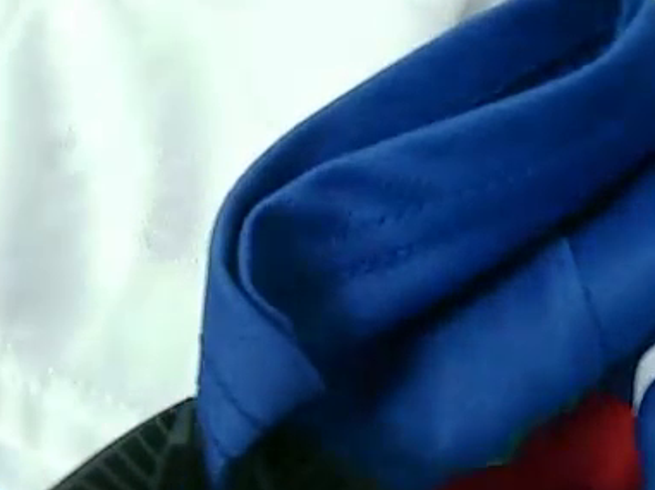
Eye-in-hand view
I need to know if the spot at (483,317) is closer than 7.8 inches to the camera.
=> yes
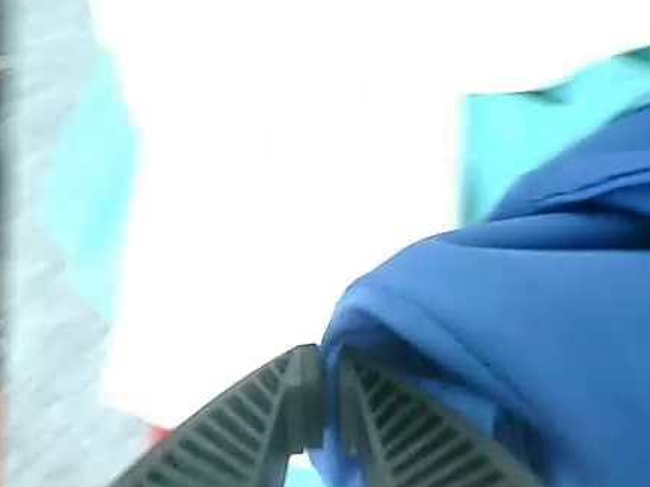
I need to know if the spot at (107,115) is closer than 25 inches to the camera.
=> yes
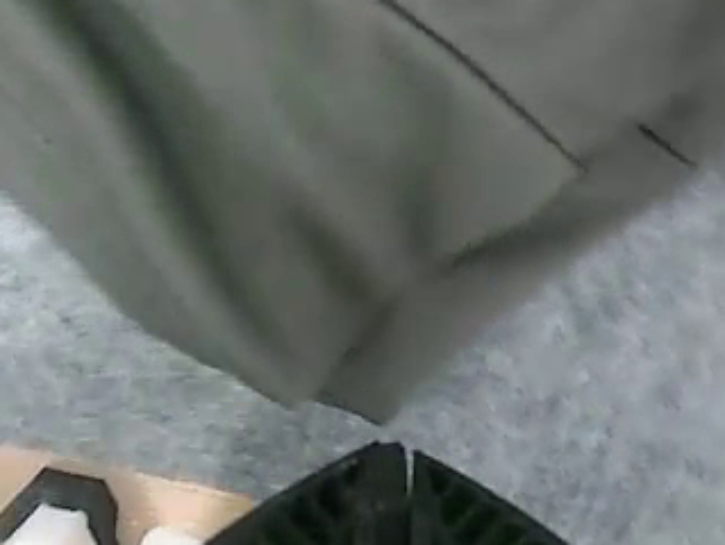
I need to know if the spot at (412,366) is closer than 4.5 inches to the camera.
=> no
